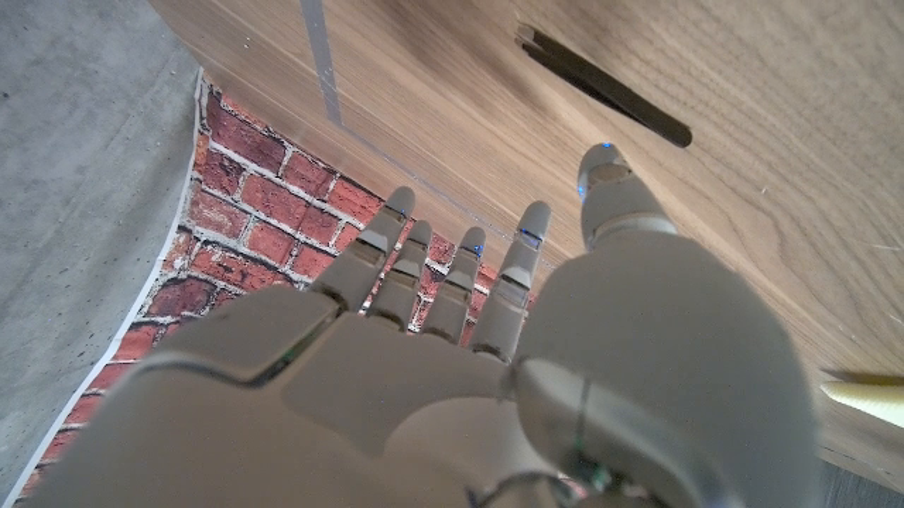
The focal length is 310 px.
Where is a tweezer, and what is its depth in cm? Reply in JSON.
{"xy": [602, 86], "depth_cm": 14.9}
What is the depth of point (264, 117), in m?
0.541
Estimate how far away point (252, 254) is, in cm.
60.2
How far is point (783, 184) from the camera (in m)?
0.149
